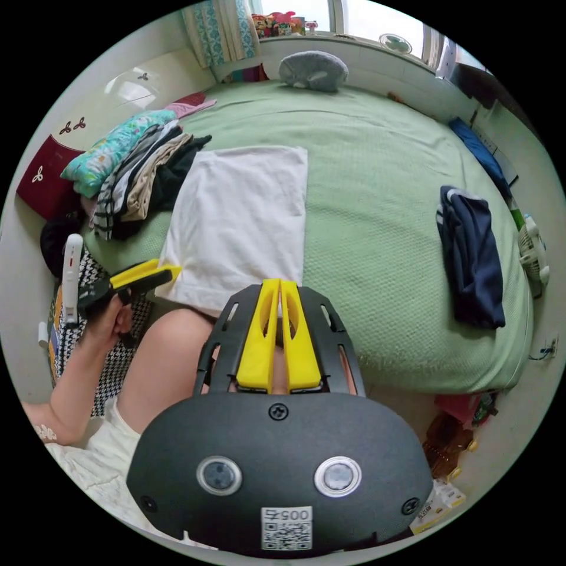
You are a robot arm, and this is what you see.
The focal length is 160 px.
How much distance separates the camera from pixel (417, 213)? Approximately 0.238 meters
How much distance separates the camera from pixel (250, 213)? Approximately 0.270 meters
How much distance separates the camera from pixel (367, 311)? Approximately 0.213 meters
